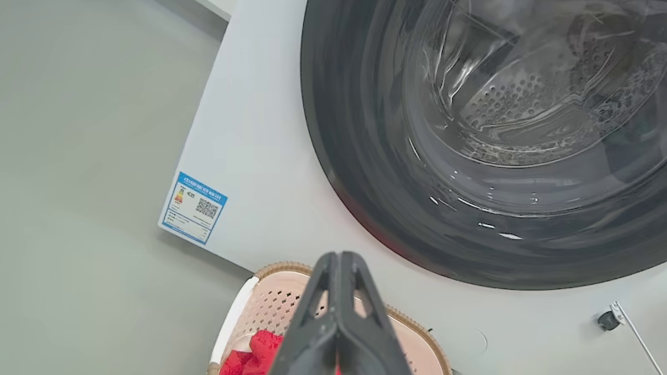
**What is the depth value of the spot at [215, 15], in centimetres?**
About 133.3 centimetres

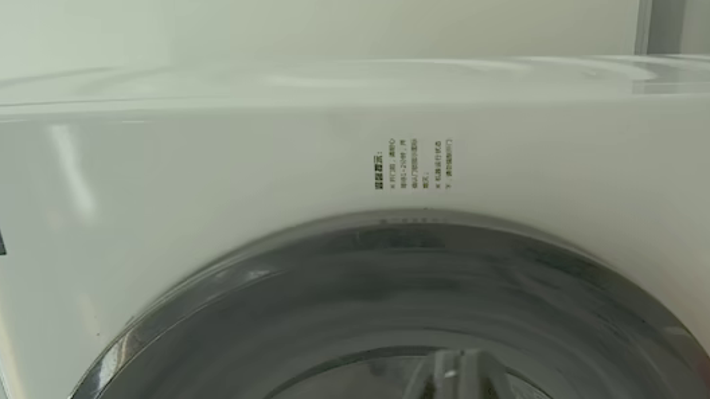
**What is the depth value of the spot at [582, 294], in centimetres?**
About 41.1 centimetres

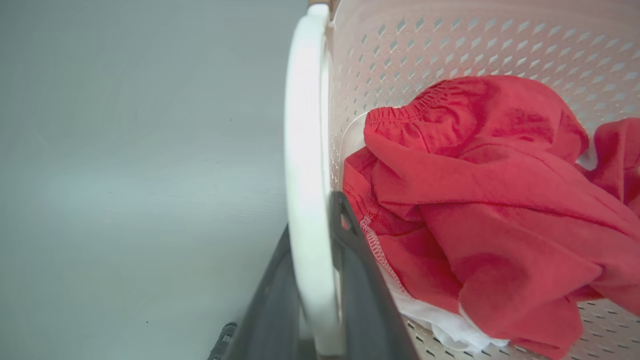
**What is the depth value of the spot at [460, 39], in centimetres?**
About 19.1 centimetres

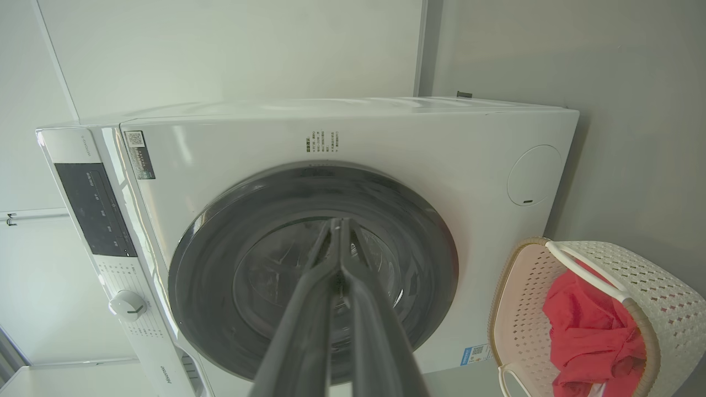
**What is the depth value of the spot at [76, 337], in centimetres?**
About 147.5 centimetres

